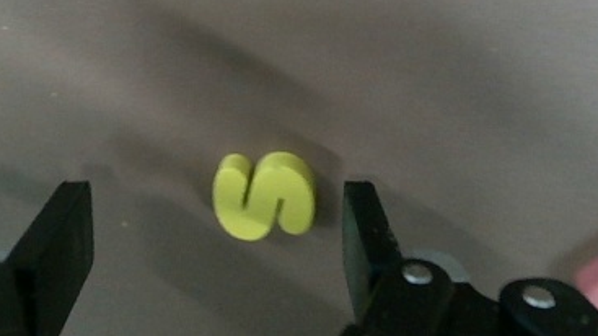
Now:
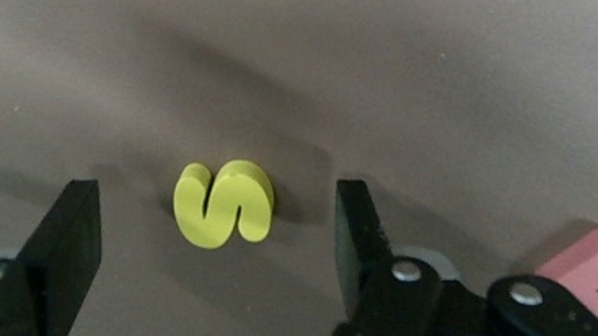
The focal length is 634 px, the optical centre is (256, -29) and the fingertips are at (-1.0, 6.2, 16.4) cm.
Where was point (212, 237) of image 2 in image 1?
[252, 229]
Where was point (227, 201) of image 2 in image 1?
[268, 193]
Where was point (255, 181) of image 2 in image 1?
[297, 174]
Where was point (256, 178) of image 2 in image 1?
[299, 170]
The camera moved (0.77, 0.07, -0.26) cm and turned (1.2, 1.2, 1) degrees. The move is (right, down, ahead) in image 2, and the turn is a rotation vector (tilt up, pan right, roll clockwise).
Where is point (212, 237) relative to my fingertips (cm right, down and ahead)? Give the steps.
Same point in image 1: (252, 229)
Lens distortion: small
Corrected for the turn = (252, 229) rotated by (-1.2, -1.2, -1) degrees = (243, 245)
Shift in x = 243 - 212 = 31 px
Pixels from centre = 243 - 256 = -13 px
Depth = (focal length * move right - pixels from centre * move ahead) / shift = (634 * 0.77 - (-13) * (-0.26)) / 31 = (488.18 - 3.38) / 31 = 484.8 / 31 = 15.6 cm
Right of the camera = (x - centre x) * depth / focal length = (212 - 256) * 15.6 / 634 = -1.1 cm
Down from the camera = (y - centre y) * depth / focal length = (237 - (-29)) * 15.6 / 634 = 6.5 cm
From the fingertips = (right, down, depth) - fingertips = (-1.1, 6.5, 15.6) - (-1.0, 6.2, 16.4) = (-0.1, 0.3, -0.8) cm
Between the fingers? yes
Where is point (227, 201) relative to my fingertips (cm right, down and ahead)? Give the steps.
Same point in image 1: (268, 193)
Lens distortion: small
Corrected for the turn = (268, 193) rotated by (-1.2, -1.2, -1) degrees = (259, 208)
Shift in x = 259 - 227 = 32 px
Pixels from centre = 259 - 256 = 3 px
Depth = (focal length * move right - pixels from centre * move ahead) / shift = (634 * 0.77 - 3 * (-0.26)) / 32 = (488.18 - (-0.78)) / 32 = 488.96 / 32 = 15.3 cm
Right of the camera = (x - centre x) * depth / focal length = (227 - 256) * 15.3 / 634 = -0.7 cm
Down from the camera = (y - centre y) * depth / focal length = (201 - (-29)) * 15.3 / 634 = 5.6 cm
From the fingertips = (right, down, depth) - fingertips = (-0.7, 5.6, 15.3) - (-1.0, 6.2, 16.4) = (0.3, -0.6, -1.1) cm
Between the fingers? yes
